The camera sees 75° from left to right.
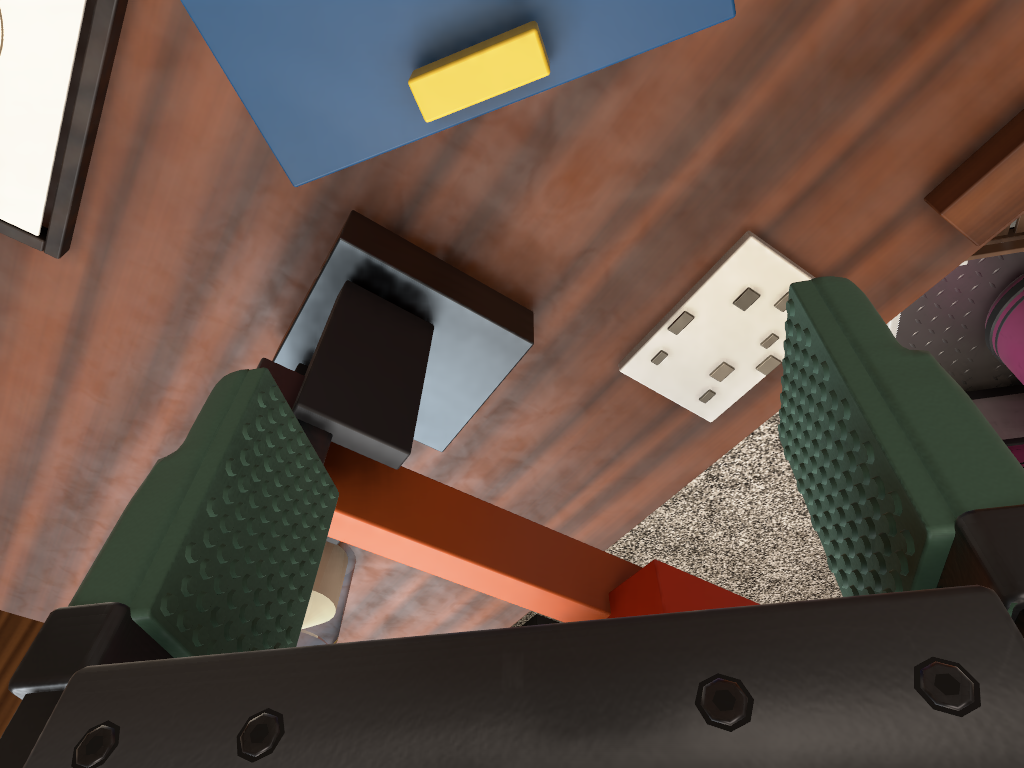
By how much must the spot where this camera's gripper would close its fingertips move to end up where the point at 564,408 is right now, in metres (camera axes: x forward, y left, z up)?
(0.546, -0.050, -0.021)

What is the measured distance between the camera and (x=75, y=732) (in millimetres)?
68

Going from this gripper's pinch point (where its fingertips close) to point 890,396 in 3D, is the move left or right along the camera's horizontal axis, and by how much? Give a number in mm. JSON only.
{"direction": "right", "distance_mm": 46}

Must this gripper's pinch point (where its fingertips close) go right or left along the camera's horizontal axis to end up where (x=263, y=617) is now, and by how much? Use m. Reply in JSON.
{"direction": "left", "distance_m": 0.046}

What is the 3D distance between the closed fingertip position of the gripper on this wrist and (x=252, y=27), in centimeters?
31.2

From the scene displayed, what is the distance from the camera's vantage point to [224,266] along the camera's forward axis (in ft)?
1.898

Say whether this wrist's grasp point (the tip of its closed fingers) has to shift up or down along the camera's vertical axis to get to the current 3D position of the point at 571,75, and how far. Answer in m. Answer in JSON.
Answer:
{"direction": "up", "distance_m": 0.167}

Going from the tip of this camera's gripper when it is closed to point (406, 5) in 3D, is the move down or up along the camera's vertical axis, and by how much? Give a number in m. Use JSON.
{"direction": "up", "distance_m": 0.193}

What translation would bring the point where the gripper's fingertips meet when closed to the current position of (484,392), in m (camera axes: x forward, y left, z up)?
(0.469, 0.029, -0.004)

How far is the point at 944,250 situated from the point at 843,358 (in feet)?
1.868

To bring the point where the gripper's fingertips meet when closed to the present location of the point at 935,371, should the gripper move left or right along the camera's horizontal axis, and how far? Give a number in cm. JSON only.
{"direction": "right", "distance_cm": 5.3}

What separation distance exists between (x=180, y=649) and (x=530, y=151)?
0.473 meters

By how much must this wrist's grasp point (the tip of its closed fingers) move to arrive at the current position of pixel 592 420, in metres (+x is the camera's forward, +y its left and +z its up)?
(0.556, -0.079, -0.034)

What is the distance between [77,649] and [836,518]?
0.107 meters

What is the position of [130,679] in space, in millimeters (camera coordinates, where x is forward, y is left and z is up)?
(71, 41, -32)

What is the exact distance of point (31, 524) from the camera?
81.3 cm

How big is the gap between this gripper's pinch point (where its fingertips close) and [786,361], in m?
0.047

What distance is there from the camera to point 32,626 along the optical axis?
7.417 feet

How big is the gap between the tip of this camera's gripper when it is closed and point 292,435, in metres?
0.048

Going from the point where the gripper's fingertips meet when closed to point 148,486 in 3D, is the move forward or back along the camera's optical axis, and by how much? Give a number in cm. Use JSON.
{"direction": "back", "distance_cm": 2.6}
